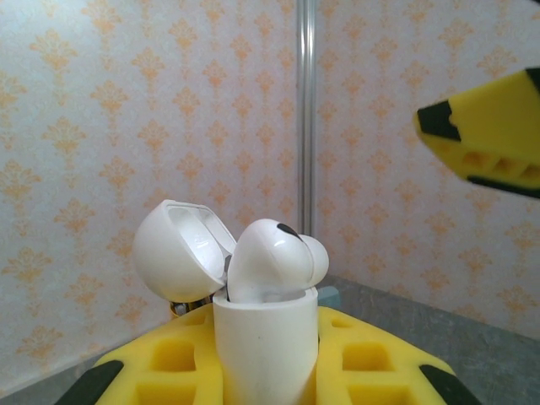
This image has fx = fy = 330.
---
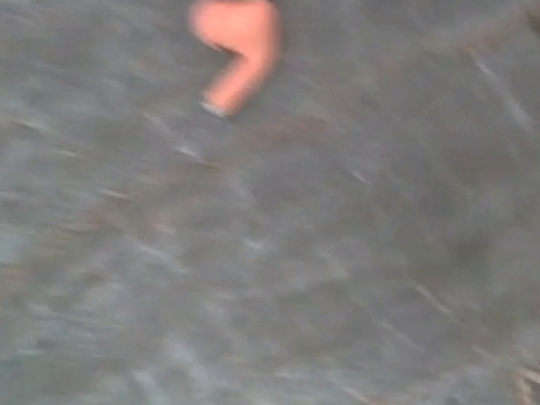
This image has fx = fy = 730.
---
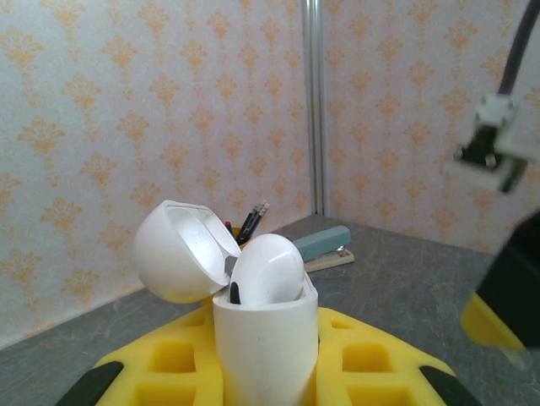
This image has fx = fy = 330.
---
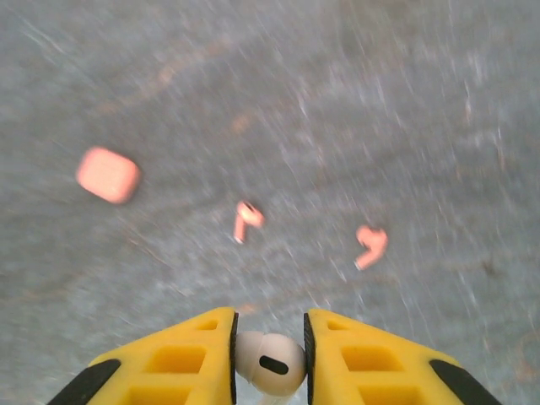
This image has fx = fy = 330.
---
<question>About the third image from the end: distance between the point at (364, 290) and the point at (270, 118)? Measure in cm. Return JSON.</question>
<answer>{"answer_cm": 5.4}</answer>
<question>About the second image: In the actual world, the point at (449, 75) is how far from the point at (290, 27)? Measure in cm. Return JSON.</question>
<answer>{"answer_cm": 4.6}</answer>
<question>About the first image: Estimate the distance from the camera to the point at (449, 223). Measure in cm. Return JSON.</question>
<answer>{"answer_cm": 67.6}</answer>
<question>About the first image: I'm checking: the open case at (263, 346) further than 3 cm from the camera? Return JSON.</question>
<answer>{"answer": true}</answer>
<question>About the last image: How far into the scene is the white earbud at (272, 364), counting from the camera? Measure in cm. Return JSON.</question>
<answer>{"answer_cm": 8.3}</answer>
